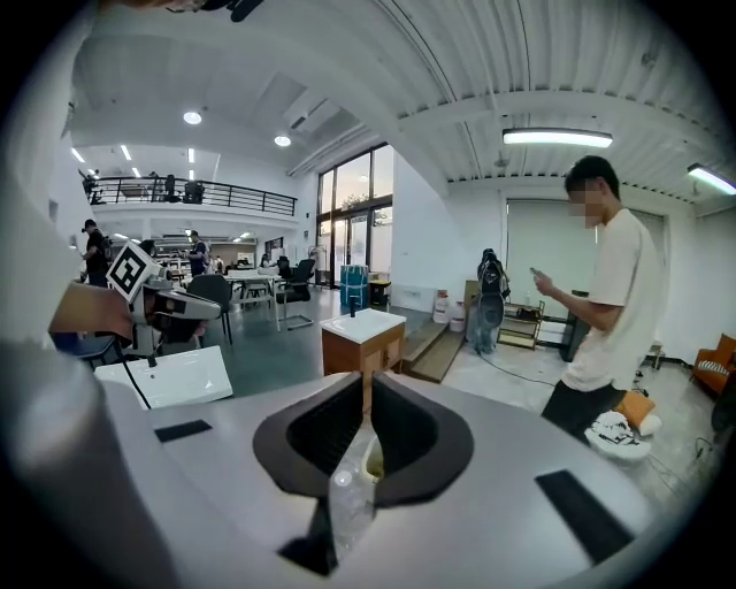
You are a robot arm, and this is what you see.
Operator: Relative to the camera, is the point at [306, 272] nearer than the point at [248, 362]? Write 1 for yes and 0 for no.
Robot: 0
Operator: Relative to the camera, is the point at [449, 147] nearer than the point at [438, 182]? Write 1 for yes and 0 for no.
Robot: 1
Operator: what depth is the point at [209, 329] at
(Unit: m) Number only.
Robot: 1.92
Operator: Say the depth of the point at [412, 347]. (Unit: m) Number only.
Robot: 2.09
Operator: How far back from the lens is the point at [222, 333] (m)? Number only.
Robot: 1.89
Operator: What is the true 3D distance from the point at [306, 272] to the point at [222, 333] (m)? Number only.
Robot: 1.45
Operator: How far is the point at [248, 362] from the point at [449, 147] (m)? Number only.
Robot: 3.58
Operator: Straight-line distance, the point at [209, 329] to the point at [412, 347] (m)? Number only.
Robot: 2.79
